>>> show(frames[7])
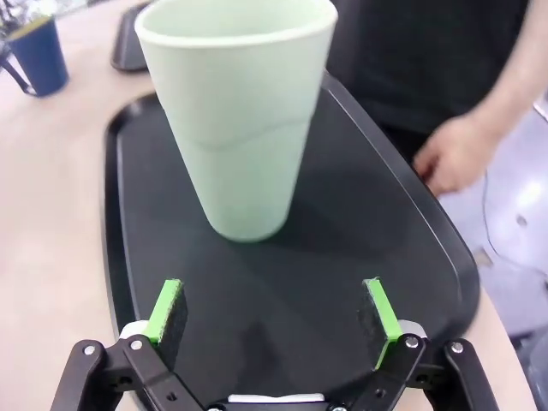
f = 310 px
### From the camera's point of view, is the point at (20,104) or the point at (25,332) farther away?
point at (20,104)

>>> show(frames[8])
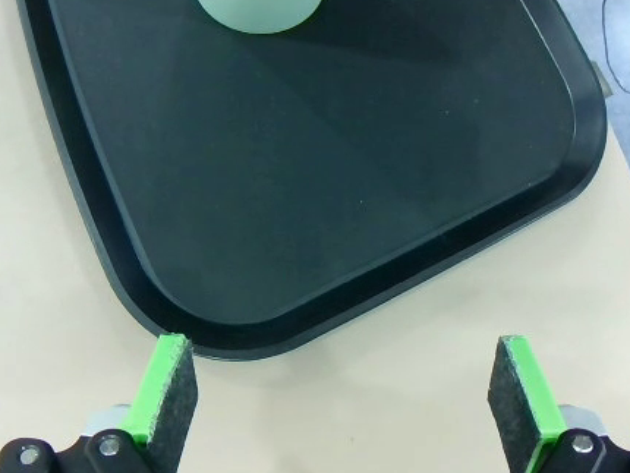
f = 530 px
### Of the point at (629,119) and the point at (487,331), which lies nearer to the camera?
point at (487,331)

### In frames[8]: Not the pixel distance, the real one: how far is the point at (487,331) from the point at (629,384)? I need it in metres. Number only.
0.104

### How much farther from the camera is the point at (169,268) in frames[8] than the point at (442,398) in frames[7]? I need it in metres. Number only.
0.147

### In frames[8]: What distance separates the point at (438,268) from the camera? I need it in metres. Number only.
0.235

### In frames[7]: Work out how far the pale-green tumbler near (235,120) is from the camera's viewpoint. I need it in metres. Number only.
0.125

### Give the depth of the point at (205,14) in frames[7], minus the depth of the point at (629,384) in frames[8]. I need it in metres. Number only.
-0.127

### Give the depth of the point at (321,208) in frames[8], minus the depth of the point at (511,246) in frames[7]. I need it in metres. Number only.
-0.847

